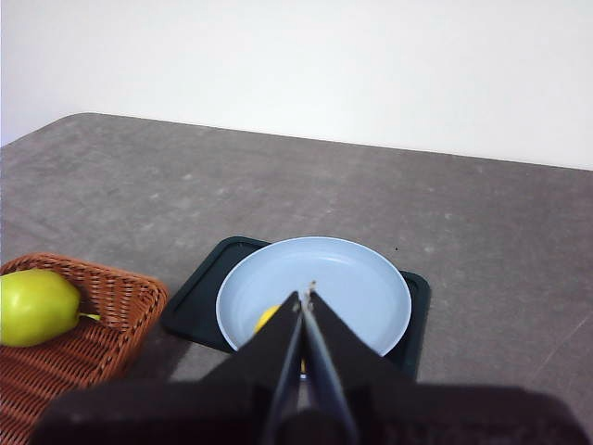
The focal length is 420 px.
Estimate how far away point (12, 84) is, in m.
0.992
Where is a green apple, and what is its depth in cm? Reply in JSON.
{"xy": [40, 301], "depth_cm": 38.5}
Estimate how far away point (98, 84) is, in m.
0.917
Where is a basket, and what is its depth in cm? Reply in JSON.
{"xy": [94, 352], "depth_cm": 41.3}
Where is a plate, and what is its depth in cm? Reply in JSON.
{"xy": [361, 285], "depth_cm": 46.6}
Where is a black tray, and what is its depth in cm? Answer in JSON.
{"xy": [188, 317], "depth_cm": 44.7}
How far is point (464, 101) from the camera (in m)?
0.683
